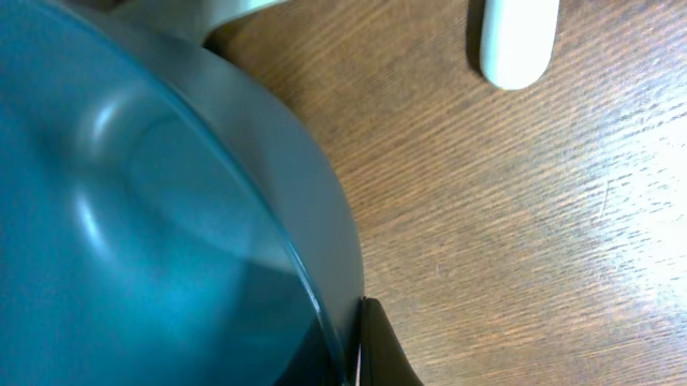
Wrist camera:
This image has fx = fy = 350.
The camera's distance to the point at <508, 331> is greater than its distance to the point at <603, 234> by 2.6 centimeters.
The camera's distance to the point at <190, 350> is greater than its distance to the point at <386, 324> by 6.8 centimeters.
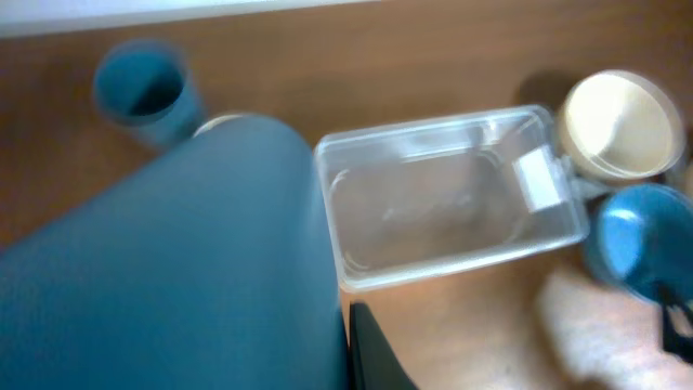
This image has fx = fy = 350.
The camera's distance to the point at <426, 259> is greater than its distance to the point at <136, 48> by 14.2 centimeters.
